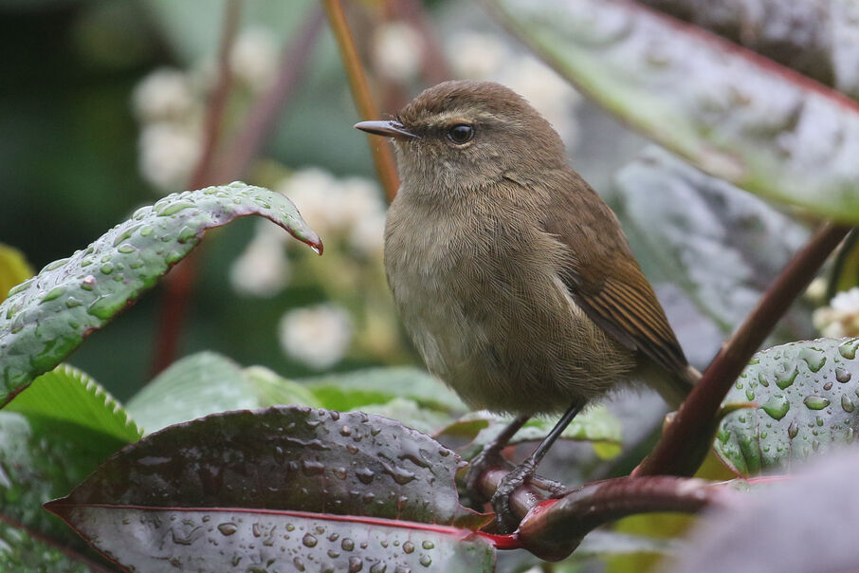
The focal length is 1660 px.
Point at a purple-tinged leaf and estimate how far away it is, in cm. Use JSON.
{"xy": [287, 515], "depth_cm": 32.4}
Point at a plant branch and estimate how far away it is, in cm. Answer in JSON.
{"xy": [732, 362], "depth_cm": 32.2}
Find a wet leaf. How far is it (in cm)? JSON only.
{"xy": [292, 560], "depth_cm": 31.8}
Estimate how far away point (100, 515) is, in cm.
31.8
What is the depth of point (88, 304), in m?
0.299
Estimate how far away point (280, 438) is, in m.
0.327
